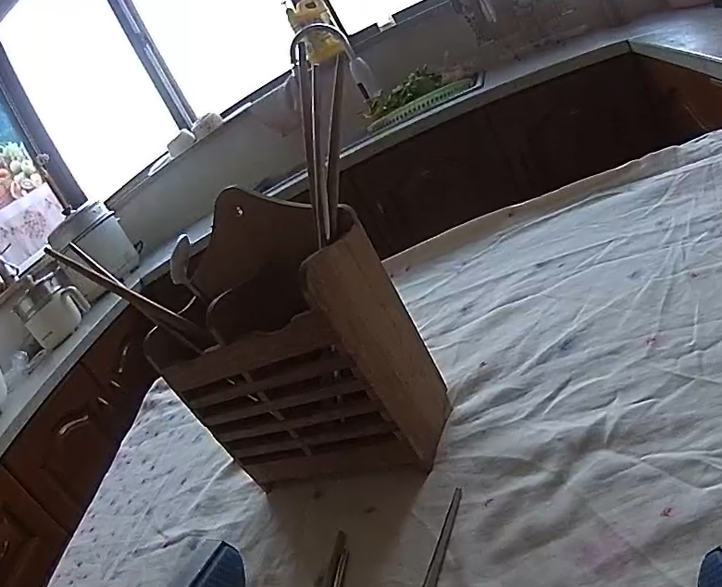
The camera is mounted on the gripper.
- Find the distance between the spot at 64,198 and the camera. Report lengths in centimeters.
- Depth: 233.8 centimeters.
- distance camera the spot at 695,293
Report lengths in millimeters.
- Somewhere near 317 millimeters.
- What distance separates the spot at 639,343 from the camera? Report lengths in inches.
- About 12.1 inches from the camera.
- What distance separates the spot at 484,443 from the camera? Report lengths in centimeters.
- Roughly 31.0 centimeters.
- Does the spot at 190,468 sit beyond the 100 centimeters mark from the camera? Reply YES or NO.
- NO
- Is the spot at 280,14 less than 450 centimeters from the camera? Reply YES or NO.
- YES
